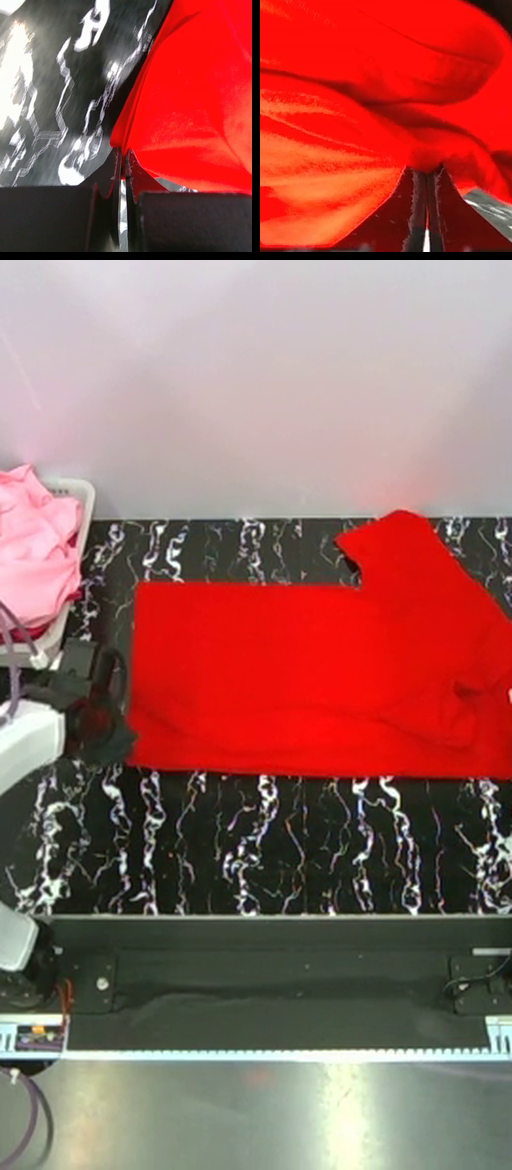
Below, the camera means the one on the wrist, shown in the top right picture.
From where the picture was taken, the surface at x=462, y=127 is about 133 mm away.
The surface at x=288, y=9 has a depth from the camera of 122 mm.
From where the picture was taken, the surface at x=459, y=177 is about 141 mm away.
